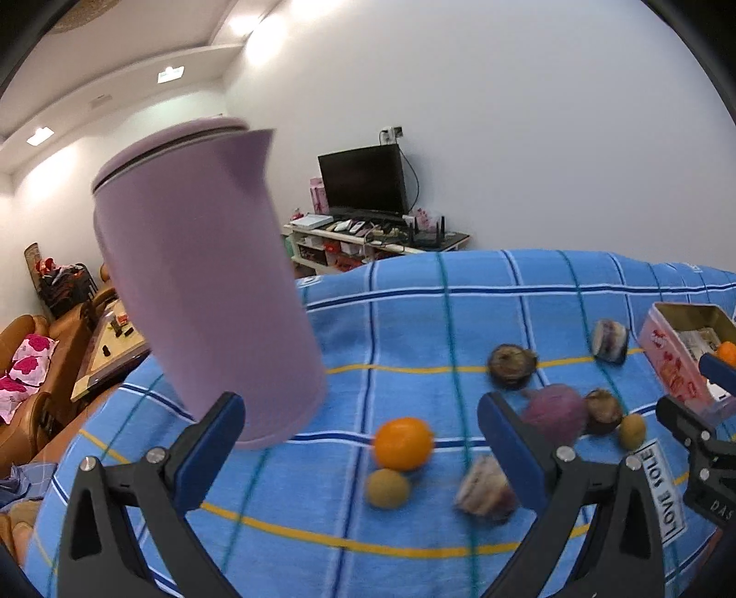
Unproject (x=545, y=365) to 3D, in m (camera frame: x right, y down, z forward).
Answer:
(0.174, 0.047, 0.220)

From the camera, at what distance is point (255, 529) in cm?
13.8

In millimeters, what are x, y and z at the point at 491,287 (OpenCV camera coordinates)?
(134, -28, 265)

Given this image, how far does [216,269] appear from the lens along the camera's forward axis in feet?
0.462

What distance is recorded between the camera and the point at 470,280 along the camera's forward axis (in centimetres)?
27.3

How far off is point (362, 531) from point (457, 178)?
159.6 cm

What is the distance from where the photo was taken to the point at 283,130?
2.300 meters

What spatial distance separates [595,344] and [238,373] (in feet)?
1.046

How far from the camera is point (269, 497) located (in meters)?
0.160

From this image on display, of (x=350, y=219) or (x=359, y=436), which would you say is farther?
(x=350, y=219)

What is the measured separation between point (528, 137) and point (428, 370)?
132.5 centimetres

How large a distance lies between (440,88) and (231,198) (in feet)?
5.184

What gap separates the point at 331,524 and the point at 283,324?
0.138 metres

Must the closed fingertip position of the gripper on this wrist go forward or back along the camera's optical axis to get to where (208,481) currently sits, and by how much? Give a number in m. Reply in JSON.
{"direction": "back", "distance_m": 0.061}

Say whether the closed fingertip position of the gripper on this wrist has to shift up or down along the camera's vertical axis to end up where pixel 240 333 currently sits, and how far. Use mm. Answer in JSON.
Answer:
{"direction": "up", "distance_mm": 23}

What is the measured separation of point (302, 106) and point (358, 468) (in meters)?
2.642

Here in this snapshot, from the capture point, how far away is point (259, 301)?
16.8 centimetres

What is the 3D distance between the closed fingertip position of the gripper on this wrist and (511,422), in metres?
0.071

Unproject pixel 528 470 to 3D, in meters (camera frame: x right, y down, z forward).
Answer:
(0.050, 0.046, 0.064)

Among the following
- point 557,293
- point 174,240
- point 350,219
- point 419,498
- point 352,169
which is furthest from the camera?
point 350,219

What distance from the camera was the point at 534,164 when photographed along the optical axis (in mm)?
995

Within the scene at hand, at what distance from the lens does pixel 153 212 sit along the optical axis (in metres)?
0.109

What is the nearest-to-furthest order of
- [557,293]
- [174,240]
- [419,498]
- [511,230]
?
[174,240]
[419,498]
[557,293]
[511,230]

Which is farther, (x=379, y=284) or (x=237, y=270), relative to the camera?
(x=379, y=284)

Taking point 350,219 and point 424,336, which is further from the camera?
point 350,219

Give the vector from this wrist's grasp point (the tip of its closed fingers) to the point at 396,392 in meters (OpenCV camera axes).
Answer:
(0.030, 0.030, 0.096)

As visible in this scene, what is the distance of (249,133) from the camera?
12.3 cm
